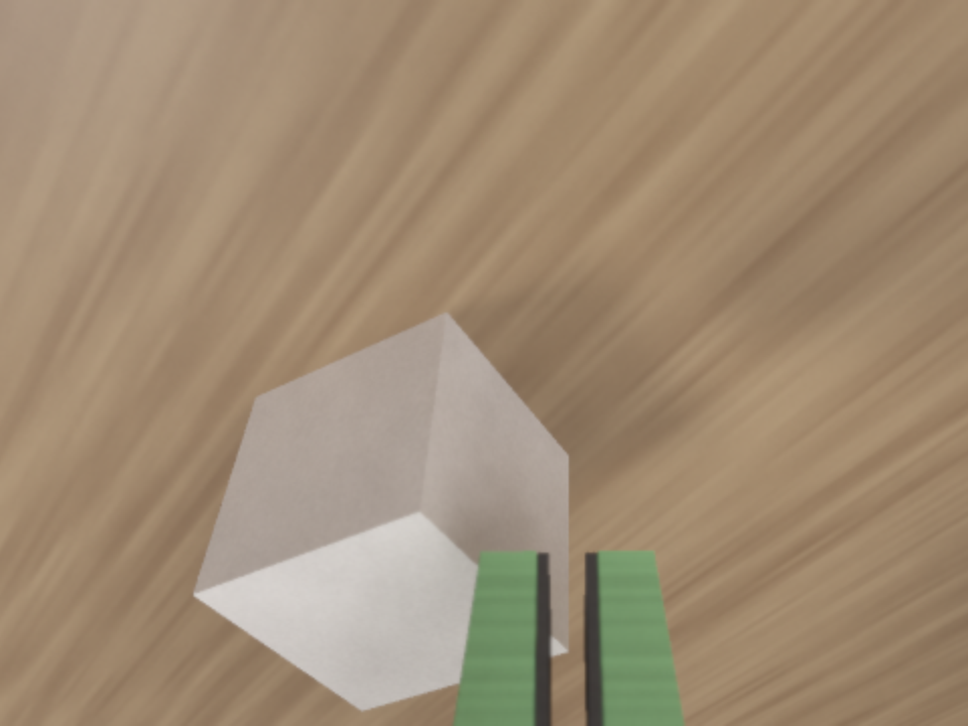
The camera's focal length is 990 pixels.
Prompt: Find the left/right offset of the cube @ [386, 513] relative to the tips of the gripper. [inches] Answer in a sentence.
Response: Laterally, the cube @ [386, 513] lies away from the gripper tips by 1.0in to the left.

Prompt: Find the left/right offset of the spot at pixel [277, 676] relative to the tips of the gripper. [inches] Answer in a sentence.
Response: Laterally, the spot at pixel [277, 676] lies away from the gripper tips by 2.8in to the left.

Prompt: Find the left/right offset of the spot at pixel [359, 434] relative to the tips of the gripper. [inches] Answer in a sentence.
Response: Laterally, the spot at pixel [359, 434] lies away from the gripper tips by 1.2in to the left.

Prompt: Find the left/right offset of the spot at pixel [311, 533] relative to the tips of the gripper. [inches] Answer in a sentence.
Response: Laterally, the spot at pixel [311, 533] lies away from the gripper tips by 1.4in to the left.

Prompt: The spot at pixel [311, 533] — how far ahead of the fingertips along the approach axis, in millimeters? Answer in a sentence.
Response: The spot at pixel [311, 533] lies ahead of the gripper tips, along the gripper axis, by 12mm.

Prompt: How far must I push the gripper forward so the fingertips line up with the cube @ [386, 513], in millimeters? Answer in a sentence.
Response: The fingertips would come level with the cube @ [386, 513] after a forward move of 10mm.

